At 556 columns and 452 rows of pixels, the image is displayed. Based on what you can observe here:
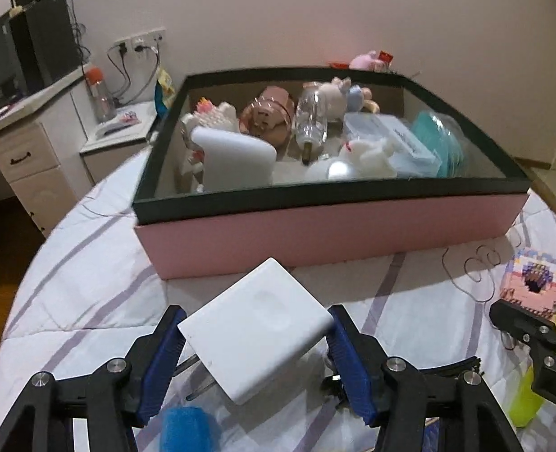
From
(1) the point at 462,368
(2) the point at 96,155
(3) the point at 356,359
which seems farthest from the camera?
(2) the point at 96,155

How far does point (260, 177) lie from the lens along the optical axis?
170 millimetres

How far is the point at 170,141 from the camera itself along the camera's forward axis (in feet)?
0.610

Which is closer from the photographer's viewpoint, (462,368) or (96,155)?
(462,368)

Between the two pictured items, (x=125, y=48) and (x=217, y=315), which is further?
(x=125, y=48)

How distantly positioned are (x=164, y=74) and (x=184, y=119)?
3.419 feet

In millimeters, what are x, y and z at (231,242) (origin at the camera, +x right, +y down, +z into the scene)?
(-23, 8, 139)

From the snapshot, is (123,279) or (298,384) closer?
(298,384)

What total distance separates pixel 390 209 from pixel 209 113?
143 millimetres

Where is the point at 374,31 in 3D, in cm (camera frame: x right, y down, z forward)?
(48.3, -93.2, 103.7)

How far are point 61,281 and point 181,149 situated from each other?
0.138 m

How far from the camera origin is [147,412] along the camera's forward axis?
60mm

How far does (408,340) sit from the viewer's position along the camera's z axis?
0.127 m

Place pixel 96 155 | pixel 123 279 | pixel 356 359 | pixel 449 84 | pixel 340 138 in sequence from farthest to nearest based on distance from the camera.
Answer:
pixel 449 84
pixel 96 155
pixel 340 138
pixel 123 279
pixel 356 359

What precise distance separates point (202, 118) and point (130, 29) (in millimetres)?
1166

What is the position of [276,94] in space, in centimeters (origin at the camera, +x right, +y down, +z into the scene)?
(0.1, -12.1, 23.6)

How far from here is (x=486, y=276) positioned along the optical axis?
15.4 cm

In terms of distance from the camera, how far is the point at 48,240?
17.0 centimetres

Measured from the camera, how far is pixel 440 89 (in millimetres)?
1286

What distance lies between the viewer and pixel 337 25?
3.316 ft

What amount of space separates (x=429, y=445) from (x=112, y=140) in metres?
1.105

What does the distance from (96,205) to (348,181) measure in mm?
198

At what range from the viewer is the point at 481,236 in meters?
0.175
